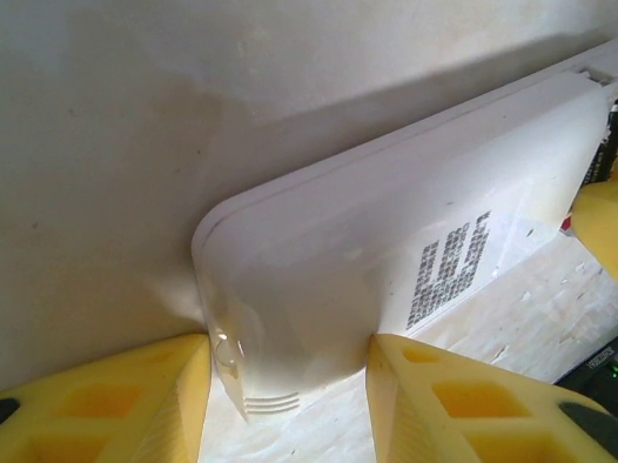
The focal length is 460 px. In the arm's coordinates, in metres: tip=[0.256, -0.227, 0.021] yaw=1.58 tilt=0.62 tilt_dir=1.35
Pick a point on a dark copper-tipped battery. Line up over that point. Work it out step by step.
Dark copper-tipped battery: at (599, 172)
Spot straight below the gripper: (286, 353)
Offset right in the picture ≈ 0.090 m
Offset up in the picture ≈ 0.018 m
Picture right, in the arm's axes = (cos(yaw), sin(yaw)) = (cos(1.58), sin(1.58)) = (-0.009, 1.000)
Picture up, in the arm's axes = (-sin(yaw), cos(yaw)) = (-1.000, -0.009)
Move = offset right · picture right + offset up · picture up = 0.090 · (-0.009, 1.000) + 0.018 · (-1.000, -0.009) = (-0.019, 0.090) m
New position = tip + move = (0.256, -0.227) + (-0.019, 0.090) = (0.237, -0.137) m
Length of the move = √((-0.019)² + 0.090²) = 0.092 m
Lined up before moving (within 0.02 m)? 0.092 ≥ 0.02, so no
